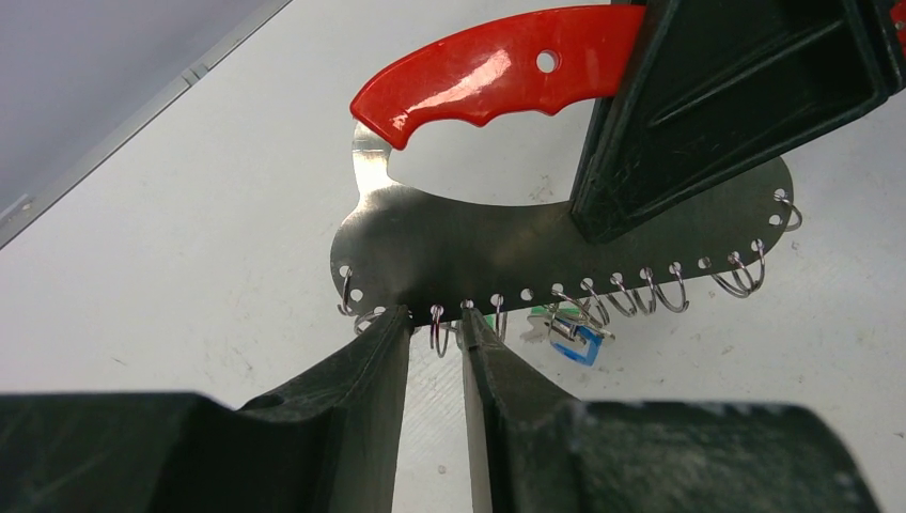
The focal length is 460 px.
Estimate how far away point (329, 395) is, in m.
0.077
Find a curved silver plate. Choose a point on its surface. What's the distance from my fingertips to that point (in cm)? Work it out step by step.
Where the fingertips would meet: at (434, 314), depth ≈ 14.9 cm
Curved silver plate: at (435, 250), depth ≈ 14.6 cm
Forward = object depth - fingertip depth = 14.6 - 14.9 = -0.3 cm
Right of the fingertips ≈ 0.0 cm
Down from the fingertips ≈ -2.1 cm
Total distance = √(forward² + right² + down²) = √((-0.3)² + 0.0² + (-2.1)²) = 2.1 cm
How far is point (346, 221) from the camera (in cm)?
14.4
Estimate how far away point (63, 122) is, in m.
0.487
